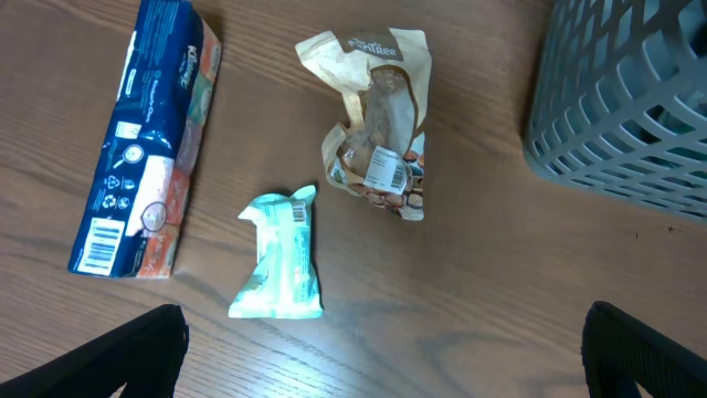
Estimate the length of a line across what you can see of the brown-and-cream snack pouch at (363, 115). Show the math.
Real span ≈ 17.1 cm
Opposite edges: (363, 33), (363, 195)
Apparent span = 195 − 33 = 162 px
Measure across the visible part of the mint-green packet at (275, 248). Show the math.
Real span ≈ 11.7 cm
Opposite edges: (275, 194), (275, 317)
Apparent span = 317 − 194 = 123 px
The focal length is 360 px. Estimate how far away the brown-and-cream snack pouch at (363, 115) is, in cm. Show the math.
Distance from the camera = focal length × real span ÷ apparent span = 360 × 17.1 ÷ 162 = 38.0 cm
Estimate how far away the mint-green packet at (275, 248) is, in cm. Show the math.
Distance from the camera = focal length × real span ÷ apparent span = 360 × 11.7 ÷ 123 = 34.2 cm
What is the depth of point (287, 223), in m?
0.34
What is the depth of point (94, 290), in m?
0.36
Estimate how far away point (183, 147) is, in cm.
35.0
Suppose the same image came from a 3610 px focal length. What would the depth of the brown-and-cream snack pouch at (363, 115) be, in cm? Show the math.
Distance from the camera = focal length × real span ÷ apparent span = 3610 × 17.1 ÷ 162 = 381.1 cm
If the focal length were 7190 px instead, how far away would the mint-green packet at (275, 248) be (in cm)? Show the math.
Distance from the camera = focal length × real span ÷ apparent span = 7190 × 11.7 ÷ 123 = 683.9 cm
